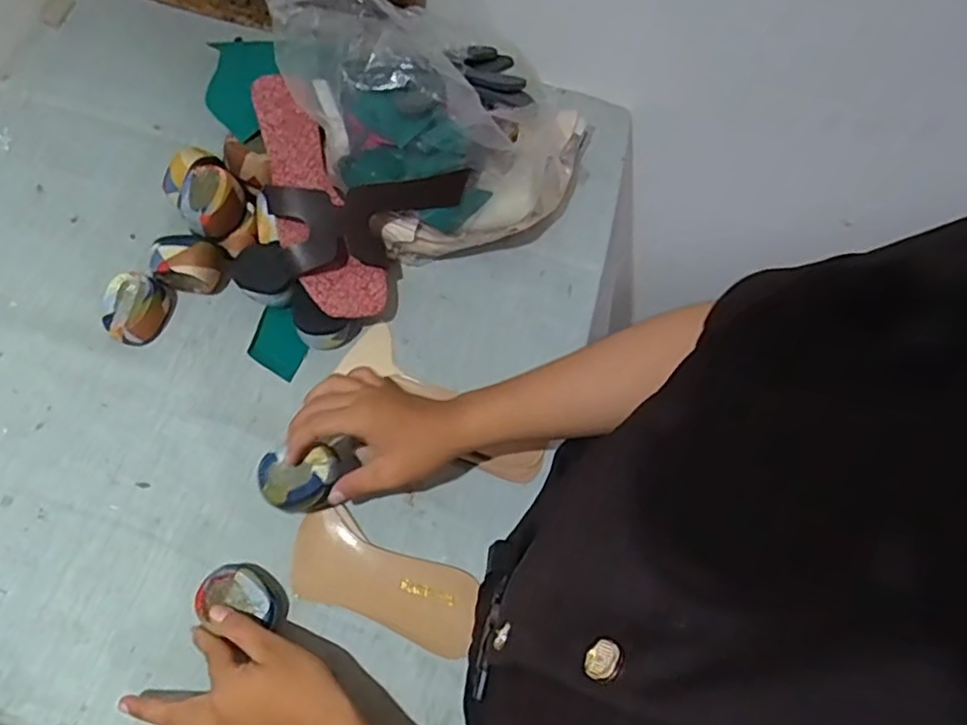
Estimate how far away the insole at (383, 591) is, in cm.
51.5
